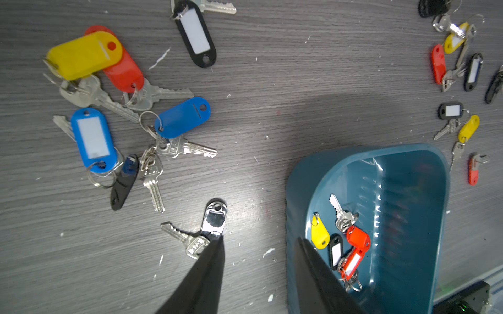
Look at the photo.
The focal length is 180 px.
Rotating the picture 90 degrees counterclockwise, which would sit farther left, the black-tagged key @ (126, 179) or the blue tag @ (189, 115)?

The blue tag.

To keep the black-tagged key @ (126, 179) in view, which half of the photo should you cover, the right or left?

Right.

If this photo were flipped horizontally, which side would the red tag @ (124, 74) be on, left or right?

Right.

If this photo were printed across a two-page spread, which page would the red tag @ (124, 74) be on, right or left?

Left.

